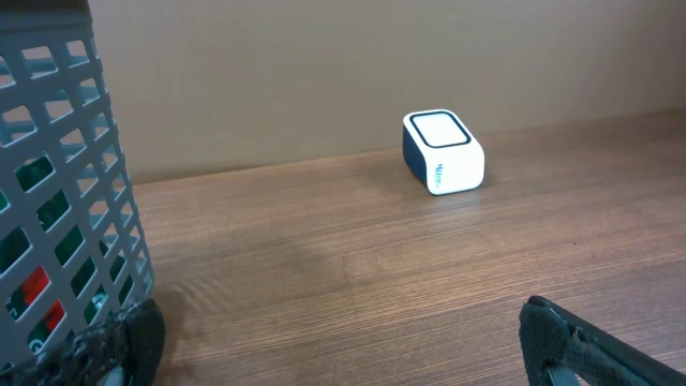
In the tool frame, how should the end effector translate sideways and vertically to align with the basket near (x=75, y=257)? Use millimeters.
You'd move 157 mm to the left and 50 mm down.
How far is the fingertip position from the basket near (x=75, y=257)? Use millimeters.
Around 189 mm to the basket near (x=75, y=257).
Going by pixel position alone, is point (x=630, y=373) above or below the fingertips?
Point (x=630, y=373) appears below the fingertips in the image.
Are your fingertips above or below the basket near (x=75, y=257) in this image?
The fingertips appear below the basket near (x=75, y=257) in the image.
